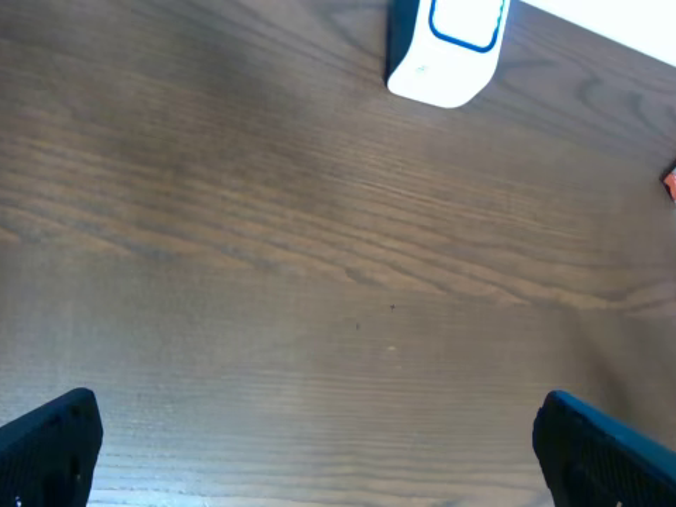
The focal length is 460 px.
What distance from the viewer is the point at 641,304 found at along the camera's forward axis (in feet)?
1.783

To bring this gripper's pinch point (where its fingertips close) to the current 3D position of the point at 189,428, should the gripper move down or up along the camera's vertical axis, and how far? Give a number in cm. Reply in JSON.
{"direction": "down", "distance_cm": 9.2}

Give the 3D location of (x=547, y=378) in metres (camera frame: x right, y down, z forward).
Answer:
(0.210, 0.125, 0.468)

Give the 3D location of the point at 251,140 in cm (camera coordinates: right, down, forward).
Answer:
(-7.2, -9.4, 37.5)

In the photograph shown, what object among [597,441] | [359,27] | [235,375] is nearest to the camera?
[597,441]

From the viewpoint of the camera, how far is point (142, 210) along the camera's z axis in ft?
1.089

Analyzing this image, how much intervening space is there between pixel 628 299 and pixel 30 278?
0.591 metres

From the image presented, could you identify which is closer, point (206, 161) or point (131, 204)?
point (131, 204)

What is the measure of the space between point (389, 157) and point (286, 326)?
0.184 meters

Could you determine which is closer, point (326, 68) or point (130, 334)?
point (130, 334)

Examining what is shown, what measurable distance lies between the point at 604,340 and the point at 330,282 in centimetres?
33.0

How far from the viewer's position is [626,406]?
1.673 feet

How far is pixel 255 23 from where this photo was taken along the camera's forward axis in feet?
1.287

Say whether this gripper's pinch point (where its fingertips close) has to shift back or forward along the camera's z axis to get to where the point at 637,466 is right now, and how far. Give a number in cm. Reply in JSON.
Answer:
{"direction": "back", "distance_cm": 2.7}

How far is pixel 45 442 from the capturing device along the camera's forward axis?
7.9 cm

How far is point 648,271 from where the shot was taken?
1.827 feet

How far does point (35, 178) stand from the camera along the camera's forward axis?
0.305 metres

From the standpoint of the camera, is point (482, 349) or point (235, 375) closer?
point (235, 375)

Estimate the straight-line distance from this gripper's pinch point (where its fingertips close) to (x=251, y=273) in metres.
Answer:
0.272

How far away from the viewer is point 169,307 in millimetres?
330

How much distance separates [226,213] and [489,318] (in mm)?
269

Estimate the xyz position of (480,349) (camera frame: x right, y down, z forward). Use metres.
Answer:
(0.135, 0.091, 0.440)

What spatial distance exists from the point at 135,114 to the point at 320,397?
0.864 ft

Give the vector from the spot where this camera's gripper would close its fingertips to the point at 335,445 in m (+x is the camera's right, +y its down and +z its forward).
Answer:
(0.004, 0.121, 0.272)

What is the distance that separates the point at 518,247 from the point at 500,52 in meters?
0.217

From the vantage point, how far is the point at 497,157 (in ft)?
1.589

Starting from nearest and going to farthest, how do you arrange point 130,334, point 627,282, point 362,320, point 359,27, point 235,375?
1. point 130,334
2. point 235,375
3. point 362,320
4. point 359,27
5. point 627,282
